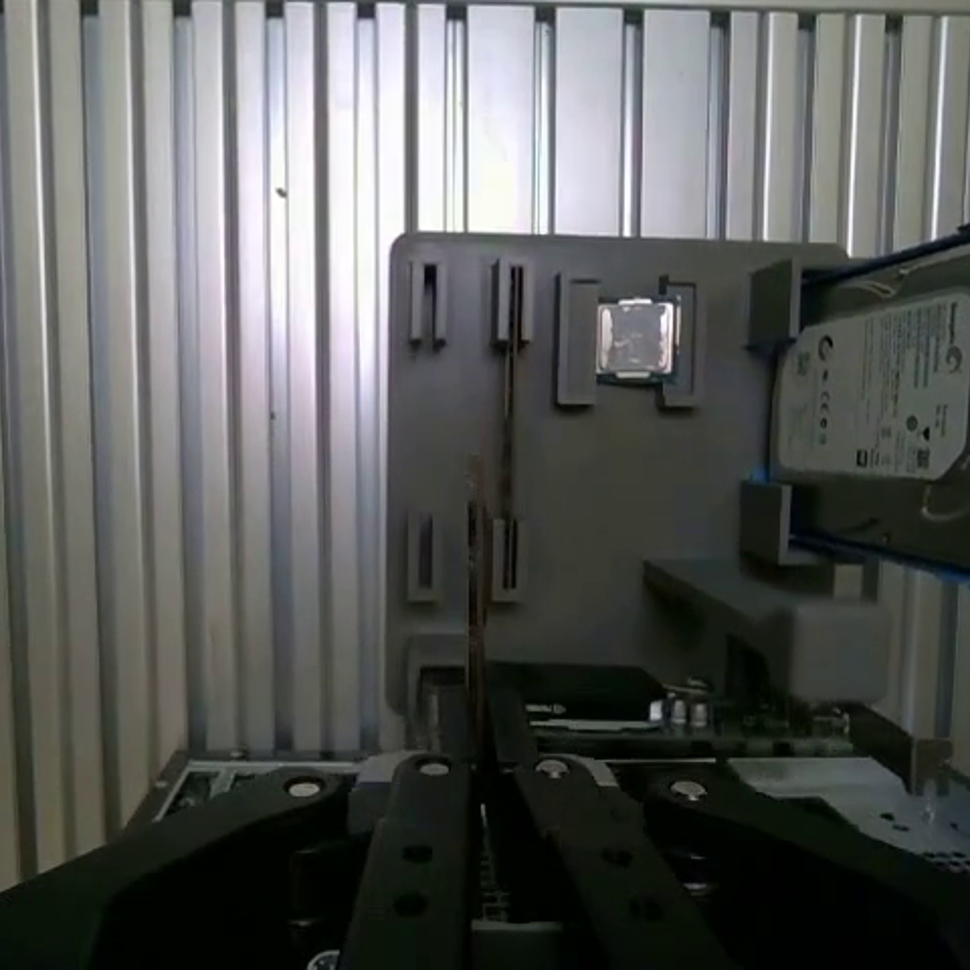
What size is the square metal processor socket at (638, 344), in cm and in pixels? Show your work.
Real size ≈ 3.5 cm
Edge pixels: (638, 298), (638, 380)
Apparent size = 380 − 298 = 82 px
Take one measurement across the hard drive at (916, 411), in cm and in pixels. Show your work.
Real size ≈ 9.7 cm
Edge pixels: (916, 261), (916, 558)
Apparent size = 558 − 261 = 297 px
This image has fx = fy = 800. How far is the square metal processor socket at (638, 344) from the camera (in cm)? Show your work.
Distance = focal length × real size ÷ apparent size = 800 × 3.5 ÷ 82 = 34.1 cm
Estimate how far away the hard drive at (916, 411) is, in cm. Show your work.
Distance = focal length × real size ÷ apparent size = 800 × 9.7 ÷ 297 = 26.1 cm
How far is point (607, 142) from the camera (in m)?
0.350
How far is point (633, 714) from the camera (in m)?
0.291
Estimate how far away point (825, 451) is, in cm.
30.8
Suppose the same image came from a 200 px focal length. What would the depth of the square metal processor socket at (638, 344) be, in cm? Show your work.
Distance = focal length × real size ÷ apparent size = 200 × 3.5 ÷ 82 = 8.5 cm
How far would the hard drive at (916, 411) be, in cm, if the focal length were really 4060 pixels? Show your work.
Distance = focal length × real size ÷ apparent size = 4060 × 9.7 ÷ 297 = 132.6 cm
